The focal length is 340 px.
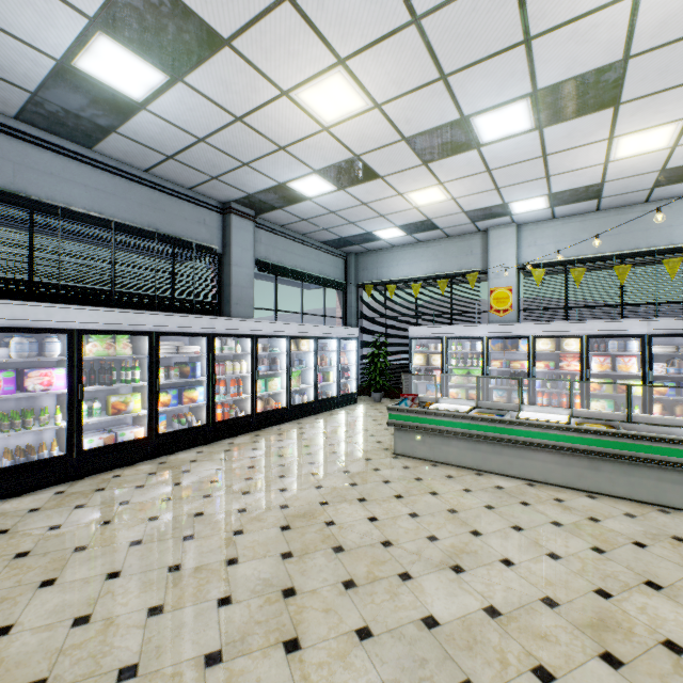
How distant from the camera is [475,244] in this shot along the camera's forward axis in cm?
983

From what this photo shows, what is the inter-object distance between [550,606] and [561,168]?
269 inches

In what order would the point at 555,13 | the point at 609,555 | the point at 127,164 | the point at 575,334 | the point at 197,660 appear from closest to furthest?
1. the point at 197,660
2. the point at 609,555
3. the point at 555,13
4. the point at 127,164
5. the point at 575,334

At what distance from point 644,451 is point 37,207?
28.5ft

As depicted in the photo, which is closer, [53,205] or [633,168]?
[53,205]

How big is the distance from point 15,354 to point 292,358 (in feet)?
18.3

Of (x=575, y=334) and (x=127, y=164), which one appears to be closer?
(x=127, y=164)

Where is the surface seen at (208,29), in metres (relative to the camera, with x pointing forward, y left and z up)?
(3.49, 1.36, 3.19)

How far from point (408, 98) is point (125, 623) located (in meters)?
5.93

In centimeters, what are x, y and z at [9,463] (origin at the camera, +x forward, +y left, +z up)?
(402, 391, -144)

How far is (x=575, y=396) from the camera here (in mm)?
7688

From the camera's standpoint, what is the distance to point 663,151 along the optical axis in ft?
18.6

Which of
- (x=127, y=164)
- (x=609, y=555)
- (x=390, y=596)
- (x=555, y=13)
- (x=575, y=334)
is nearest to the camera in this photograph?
(x=390, y=596)

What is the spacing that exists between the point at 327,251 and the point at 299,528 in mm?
9106

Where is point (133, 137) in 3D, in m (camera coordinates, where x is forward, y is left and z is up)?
(5.30, 3.22, 3.17)

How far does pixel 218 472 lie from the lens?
479 centimetres

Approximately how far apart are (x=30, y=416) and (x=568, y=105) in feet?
26.3

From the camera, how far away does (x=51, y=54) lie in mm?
3793

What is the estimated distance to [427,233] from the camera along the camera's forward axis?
987cm

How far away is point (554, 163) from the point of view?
6086mm

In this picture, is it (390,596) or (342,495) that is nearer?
(390,596)

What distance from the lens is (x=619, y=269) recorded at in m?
7.81

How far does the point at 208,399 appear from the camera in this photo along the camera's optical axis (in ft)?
20.2
